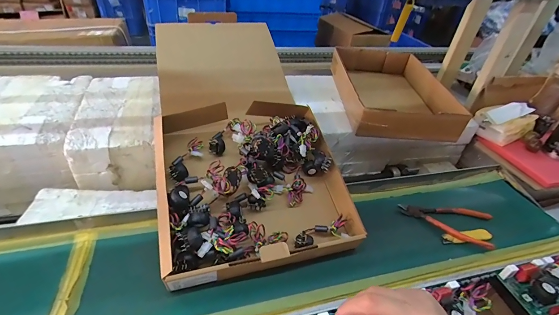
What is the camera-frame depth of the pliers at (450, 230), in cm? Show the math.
Opposite edges: (398, 204), (494, 248)
Actual size across the line of sight ≈ 18.9 cm
Size in the image = √((494 − 398)² + (248 − 204)²) = 106 px
Focal length ≈ 290 px
Distance from the camera = focal length × actual size / size in the image = 290 × 18.9 / 106 = 51.7 cm
